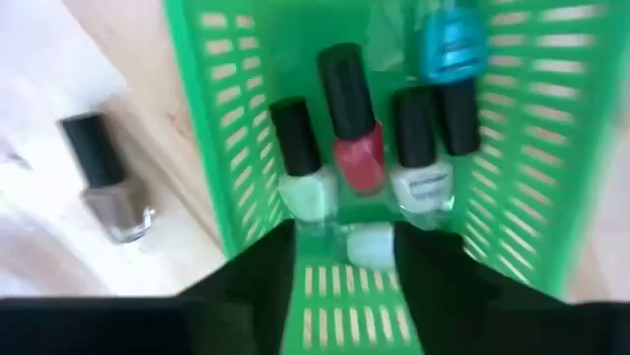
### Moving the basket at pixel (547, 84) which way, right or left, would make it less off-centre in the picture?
left

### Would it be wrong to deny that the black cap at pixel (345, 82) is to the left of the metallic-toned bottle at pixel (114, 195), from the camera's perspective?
no

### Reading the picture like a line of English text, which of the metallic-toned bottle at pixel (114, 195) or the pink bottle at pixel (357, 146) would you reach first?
the metallic-toned bottle

